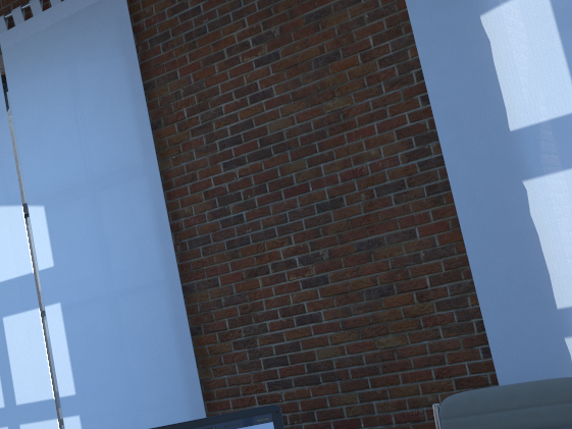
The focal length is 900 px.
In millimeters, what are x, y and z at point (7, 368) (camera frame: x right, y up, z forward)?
(-1971, -1090, 6350)

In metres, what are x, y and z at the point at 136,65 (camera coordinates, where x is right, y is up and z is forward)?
(-0.95, 0.95, 5.68)

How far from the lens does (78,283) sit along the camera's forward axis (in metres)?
5.97

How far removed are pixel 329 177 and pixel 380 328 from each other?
868 millimetres

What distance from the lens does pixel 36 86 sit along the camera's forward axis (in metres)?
6.17

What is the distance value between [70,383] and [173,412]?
0.89 metres

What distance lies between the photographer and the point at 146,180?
222 inches

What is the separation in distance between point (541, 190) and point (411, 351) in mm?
1096

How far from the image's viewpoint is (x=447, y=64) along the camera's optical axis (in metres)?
4.58

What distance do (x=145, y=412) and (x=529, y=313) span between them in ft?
8.30

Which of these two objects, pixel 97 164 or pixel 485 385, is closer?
pixel 485 385

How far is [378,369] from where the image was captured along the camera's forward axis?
16.1 ft

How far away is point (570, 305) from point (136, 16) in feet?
10.6

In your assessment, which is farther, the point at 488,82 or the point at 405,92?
the point at 405,92

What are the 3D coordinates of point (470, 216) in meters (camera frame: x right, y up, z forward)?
(0.91, -0.01, 4.53)

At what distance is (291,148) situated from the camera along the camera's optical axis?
5166 mm

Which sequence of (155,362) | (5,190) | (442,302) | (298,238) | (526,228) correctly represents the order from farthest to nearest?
(5,190) > (155,362) > (298,238) > (442,302) > (526,228)

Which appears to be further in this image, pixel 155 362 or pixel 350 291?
pixel 155 362

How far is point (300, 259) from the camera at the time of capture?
515 cm

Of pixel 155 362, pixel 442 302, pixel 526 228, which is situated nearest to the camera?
pixel 526 228

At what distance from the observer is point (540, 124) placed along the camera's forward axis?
4.34 metres

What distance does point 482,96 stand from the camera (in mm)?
4485

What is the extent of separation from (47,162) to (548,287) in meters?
3.44
